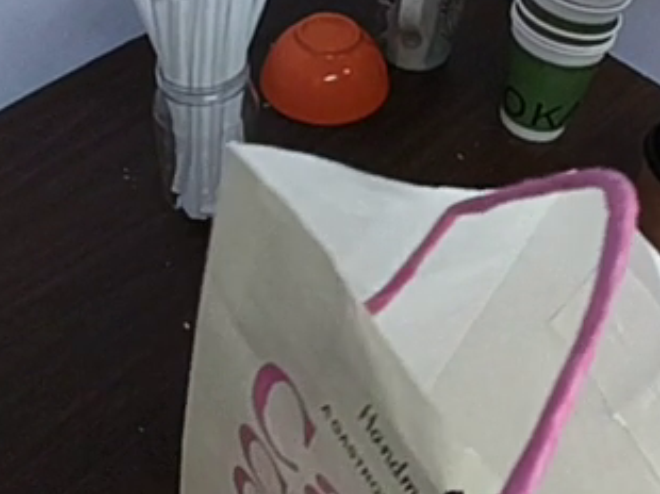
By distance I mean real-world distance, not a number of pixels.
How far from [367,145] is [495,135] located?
0.115m

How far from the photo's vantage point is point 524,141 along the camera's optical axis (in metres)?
0.605

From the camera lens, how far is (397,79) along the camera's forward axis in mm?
646

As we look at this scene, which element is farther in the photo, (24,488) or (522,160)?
(522,160)

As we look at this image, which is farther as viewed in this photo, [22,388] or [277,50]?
[277,50]

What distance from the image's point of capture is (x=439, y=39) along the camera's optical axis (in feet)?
2.055

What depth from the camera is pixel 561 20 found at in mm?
494

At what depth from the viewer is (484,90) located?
0.647 metres

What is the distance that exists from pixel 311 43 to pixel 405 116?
104 mm

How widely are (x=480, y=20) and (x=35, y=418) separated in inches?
22.48

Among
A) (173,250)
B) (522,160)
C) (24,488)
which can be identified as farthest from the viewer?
(522,160)

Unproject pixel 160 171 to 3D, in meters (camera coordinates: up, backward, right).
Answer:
(0.058, -0.562, -0.136)

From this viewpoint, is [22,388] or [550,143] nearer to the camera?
[22,388]

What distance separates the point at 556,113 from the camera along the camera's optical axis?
57.4 centimetres

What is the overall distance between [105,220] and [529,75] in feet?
1.154

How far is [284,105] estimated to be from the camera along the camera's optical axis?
60.4 centimetres

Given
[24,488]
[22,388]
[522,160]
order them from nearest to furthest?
[24,488] < [22,388] < [522,160]

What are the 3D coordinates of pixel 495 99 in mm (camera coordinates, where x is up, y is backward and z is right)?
(137, -639, 152)

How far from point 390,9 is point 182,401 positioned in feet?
1.244

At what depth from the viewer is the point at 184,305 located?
0.488 m

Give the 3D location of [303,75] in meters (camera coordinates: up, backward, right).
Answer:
(0.142, -0.586, -0.024)

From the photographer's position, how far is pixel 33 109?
0.598 metres

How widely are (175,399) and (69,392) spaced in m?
0.071
